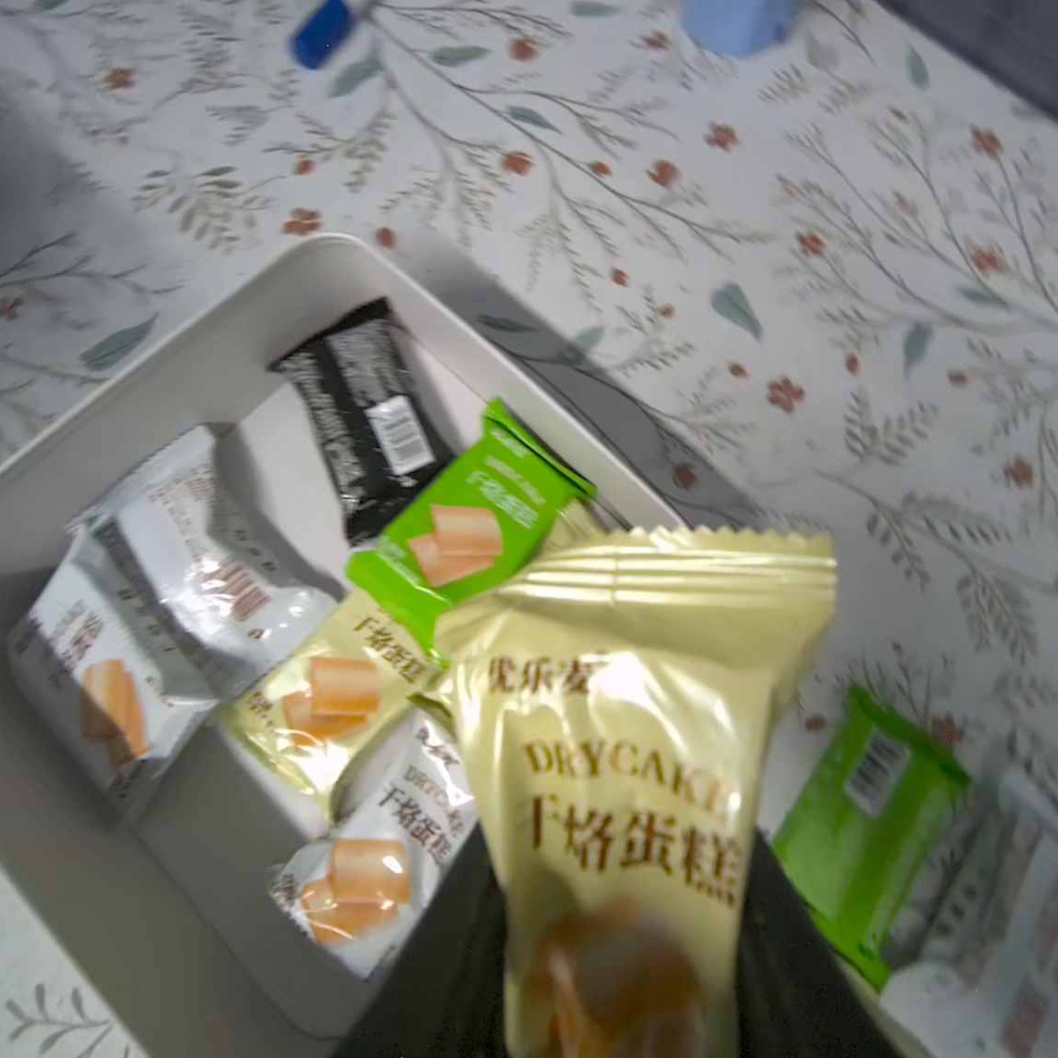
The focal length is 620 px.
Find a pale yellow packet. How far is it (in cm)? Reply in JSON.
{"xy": [585, 774], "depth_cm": 6.9}
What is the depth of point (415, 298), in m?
0.24
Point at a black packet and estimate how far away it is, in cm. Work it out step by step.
Location: (381, 446)
Edges: (326, 330), (406, 507)
Span in pixels = sqrt((406 - 326)^2 + (507 - 330)^2) = 194 px
Physical span ≈ 7.6 cm
Depth = focal length * physical span / span in pixels = 620 * 7.6 / 194 = 24.3 cm
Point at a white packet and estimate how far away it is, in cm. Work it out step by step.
Location: (171, 528)
Edges: (134, 471), (285, 655)
Span in pixels = sqrt((285 - 134)^2 + (655 - 471)^2) = 238 px
Physical span ≈ 9.0 cm
Depth = focal length * physical span / span in pixels = 620 * 9.0 / 238 = 23.4 cm
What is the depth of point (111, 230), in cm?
28.7
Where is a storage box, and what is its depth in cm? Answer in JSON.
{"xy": [146, 893], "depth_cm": 18.9}
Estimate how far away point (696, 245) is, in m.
0.31
